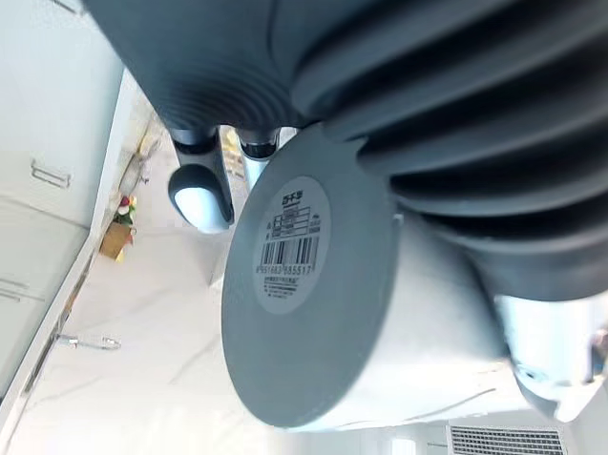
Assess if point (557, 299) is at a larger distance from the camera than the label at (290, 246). no
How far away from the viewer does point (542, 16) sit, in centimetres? 4.0 centimetres.
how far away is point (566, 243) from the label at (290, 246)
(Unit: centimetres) Best guess: 6.5 centimetres.
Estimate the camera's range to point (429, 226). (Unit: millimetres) Roughly 63 millimetres.
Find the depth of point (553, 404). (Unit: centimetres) Somewhere near 7.9 centimetres.
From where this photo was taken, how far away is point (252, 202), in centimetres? 11.7 centimetres or so.
